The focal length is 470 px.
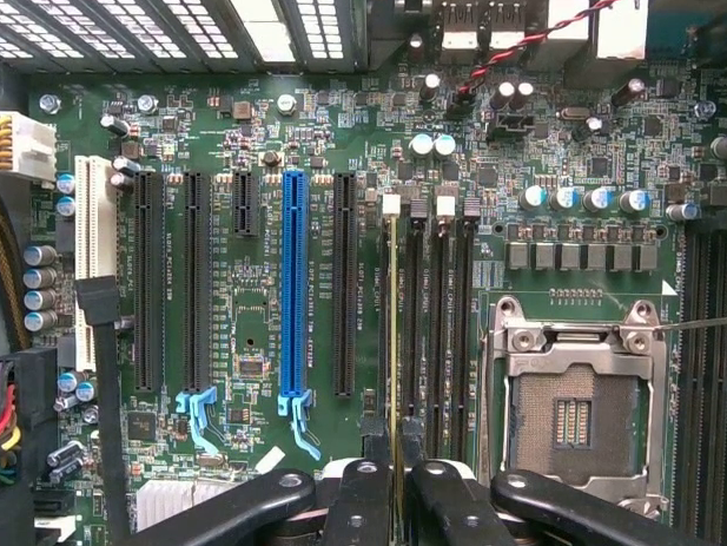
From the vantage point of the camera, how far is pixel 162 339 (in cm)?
19.6

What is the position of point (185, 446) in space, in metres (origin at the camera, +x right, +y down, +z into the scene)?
(-0.077, 0.075, 0.198)

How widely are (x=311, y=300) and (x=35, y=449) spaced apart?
0.413 ft

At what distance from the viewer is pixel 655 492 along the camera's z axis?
18.9cm

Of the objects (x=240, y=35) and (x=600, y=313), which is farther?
(x=600, y=313)

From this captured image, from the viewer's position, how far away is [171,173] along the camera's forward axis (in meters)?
0.195

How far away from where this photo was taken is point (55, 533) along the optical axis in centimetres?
19.2

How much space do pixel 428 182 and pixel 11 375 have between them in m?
0.179

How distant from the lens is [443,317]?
0.627 feet

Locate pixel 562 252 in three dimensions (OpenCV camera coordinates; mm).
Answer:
(80, -8, 185)

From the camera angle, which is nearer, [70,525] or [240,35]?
[240,35]

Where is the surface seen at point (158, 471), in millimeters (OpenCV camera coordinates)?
(-89, 86, 199)

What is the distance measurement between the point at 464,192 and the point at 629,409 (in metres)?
0.113

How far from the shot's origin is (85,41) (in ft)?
0.552

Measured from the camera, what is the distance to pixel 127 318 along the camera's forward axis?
0.191 meters

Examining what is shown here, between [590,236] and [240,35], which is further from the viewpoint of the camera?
[590,236]

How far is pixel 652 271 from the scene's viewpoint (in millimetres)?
190

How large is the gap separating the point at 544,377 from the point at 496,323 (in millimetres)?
30

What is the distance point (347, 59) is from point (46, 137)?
12.7 cm

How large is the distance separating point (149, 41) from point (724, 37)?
0.702 ft

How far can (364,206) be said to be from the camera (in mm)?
193
